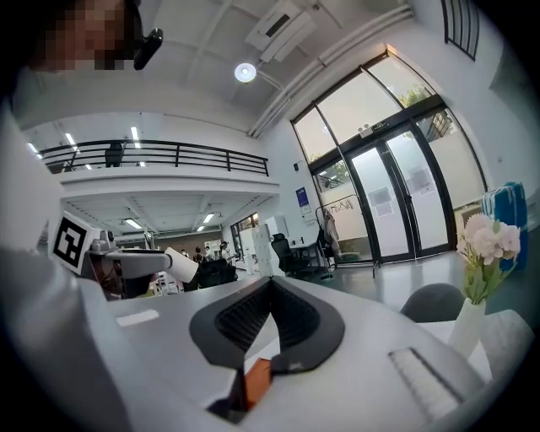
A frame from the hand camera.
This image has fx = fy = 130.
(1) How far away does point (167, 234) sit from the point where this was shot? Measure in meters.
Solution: Somewhere near 4.704 meters.
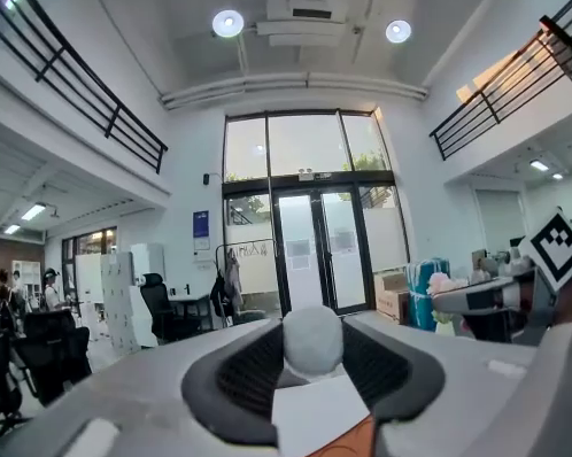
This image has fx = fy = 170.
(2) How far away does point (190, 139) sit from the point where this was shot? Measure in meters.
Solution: Somewhere near 3.005 meters.
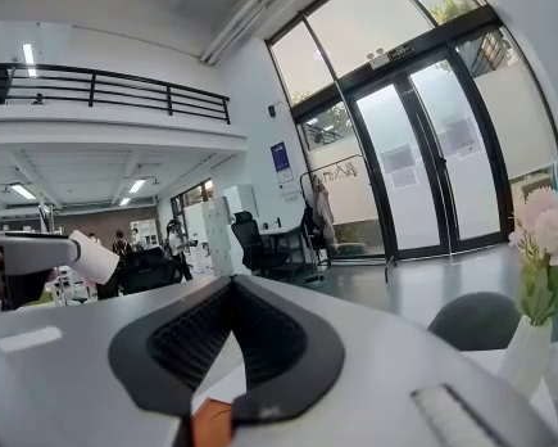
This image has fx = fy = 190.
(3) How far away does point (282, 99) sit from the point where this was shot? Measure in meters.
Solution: Somewhere near 2.761 meters.
